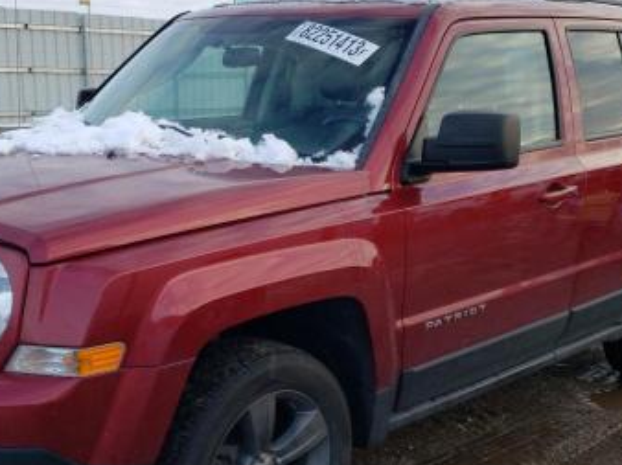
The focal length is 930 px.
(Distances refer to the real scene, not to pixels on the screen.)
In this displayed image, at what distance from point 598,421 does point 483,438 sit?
694 millimetres

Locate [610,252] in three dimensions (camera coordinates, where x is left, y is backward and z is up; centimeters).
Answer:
(-141, -453, -10)

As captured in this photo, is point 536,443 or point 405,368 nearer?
point 405,368

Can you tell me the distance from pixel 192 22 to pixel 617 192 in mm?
2138

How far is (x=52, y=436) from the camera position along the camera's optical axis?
7.80ft

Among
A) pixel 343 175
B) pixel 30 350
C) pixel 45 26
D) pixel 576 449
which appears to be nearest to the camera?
pixel 30 350

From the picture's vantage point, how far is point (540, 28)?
13.7ft

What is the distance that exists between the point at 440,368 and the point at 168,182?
1.35 metres

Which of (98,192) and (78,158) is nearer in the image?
(98,192)

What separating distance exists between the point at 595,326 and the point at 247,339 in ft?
7.65

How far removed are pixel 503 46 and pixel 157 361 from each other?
219cm

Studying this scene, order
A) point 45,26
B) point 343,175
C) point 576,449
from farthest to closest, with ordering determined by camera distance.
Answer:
point 45,26 → point 576,449 → point 343,175

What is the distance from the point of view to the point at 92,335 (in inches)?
93.9

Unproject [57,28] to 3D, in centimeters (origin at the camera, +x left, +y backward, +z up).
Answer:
(625, -2291, 504)

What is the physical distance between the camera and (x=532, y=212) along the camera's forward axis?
12.8 feet

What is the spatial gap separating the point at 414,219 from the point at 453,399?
2.77 ft

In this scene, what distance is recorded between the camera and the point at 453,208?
3.49m

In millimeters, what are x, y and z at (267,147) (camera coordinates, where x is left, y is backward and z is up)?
(158, -3374, 303)

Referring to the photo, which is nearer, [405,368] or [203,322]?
[203,322]

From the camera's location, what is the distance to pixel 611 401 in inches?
200

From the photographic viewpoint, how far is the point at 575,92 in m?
4.29

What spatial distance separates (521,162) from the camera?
388 cm

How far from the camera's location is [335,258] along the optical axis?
3.01 metres
